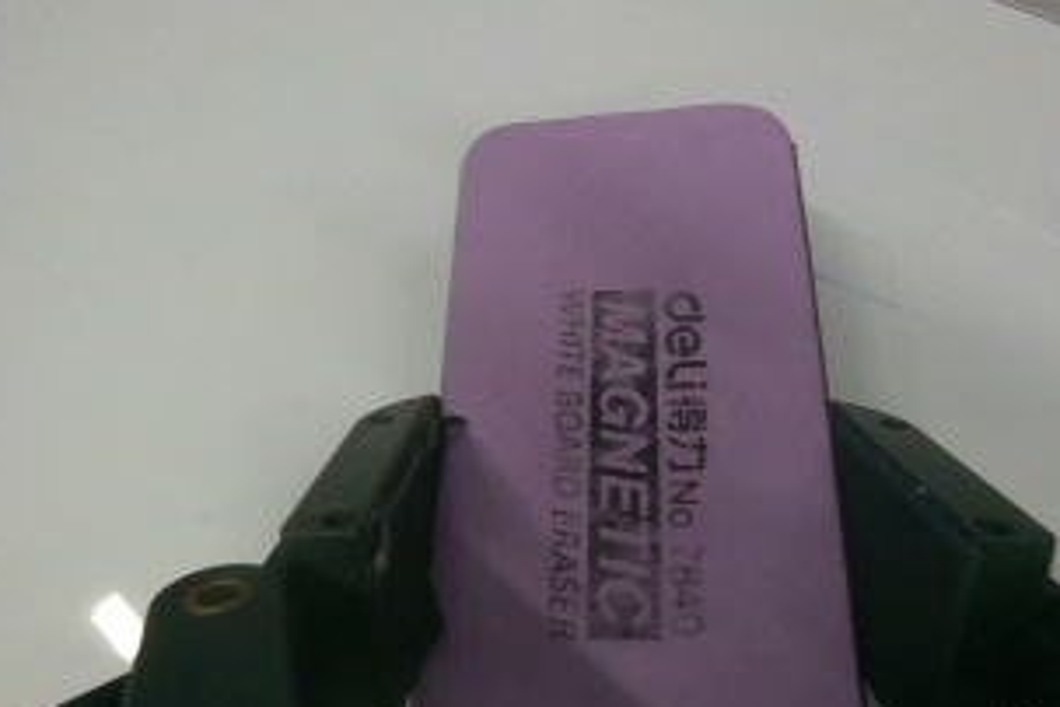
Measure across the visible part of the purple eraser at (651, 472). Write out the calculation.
Physical size ≈ 4.3 cm
Endpoints: (446, 472), (830, 472)
Apparent size = 830 - 446 = 384 px
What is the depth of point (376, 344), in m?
0.142
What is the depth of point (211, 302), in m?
0.150
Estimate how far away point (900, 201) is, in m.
0.140
